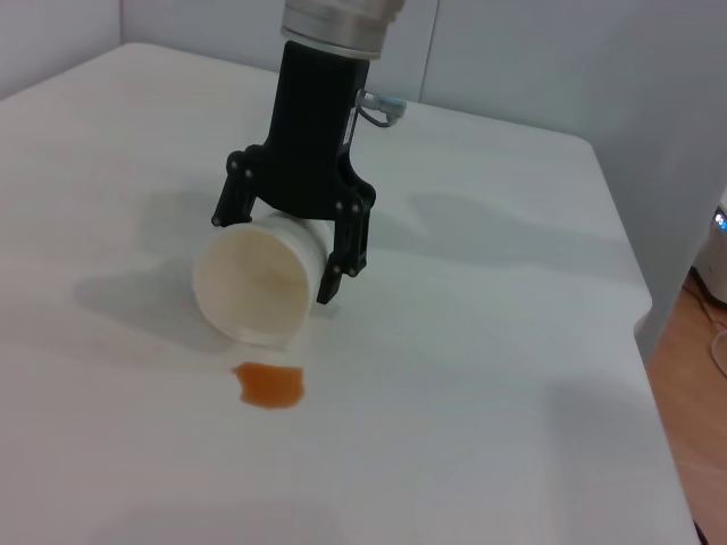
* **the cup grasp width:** 7.0 cm
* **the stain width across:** 3.4 cm
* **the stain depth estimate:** 37.4 cm
